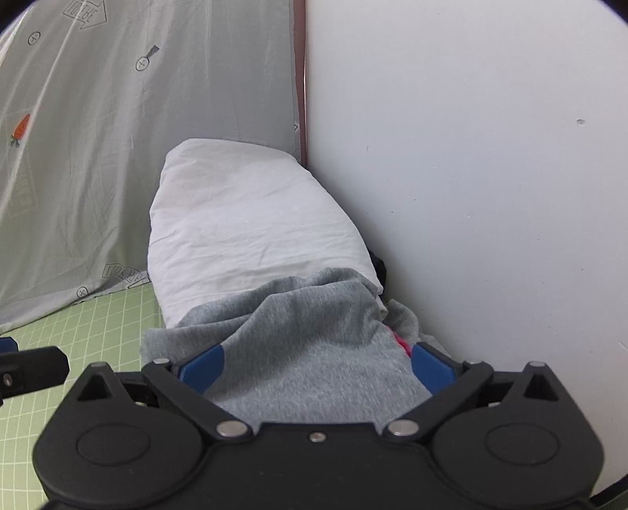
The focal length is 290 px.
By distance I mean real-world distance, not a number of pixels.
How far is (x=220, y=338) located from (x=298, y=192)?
0.244m

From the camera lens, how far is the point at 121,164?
0.386 m

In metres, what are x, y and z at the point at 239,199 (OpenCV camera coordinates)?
(-0.106, -0.095, 0.366)

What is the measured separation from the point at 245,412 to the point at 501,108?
288 mm

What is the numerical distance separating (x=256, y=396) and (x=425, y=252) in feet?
0.755

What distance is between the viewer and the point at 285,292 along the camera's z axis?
23.7 cm

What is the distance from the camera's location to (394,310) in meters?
0.344

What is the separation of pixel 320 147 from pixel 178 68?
283mm

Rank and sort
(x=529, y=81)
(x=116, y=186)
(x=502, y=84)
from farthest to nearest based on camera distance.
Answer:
(x=116, y=186)
(x=502, y=84)
(x=529, y=81)

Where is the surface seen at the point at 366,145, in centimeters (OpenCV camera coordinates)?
(6.0, -16.3, 35.0)

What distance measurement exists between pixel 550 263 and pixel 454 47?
0.193 meters

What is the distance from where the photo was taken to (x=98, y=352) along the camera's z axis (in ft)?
1.159

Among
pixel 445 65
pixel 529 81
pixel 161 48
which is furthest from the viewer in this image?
pixel 161 48

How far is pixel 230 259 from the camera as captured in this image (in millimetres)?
262

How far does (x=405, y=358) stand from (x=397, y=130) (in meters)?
0.235

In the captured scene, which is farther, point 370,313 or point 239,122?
point 239,122

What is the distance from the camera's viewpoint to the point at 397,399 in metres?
0.172

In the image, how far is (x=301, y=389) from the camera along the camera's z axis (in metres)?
0.190

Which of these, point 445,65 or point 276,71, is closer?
point 445,65

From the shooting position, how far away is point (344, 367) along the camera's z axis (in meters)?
0.201

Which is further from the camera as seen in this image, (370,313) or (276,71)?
(276,71)

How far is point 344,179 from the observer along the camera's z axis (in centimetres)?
43.3

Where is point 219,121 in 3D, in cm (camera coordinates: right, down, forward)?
(-16.7, -24.8, 41.8)
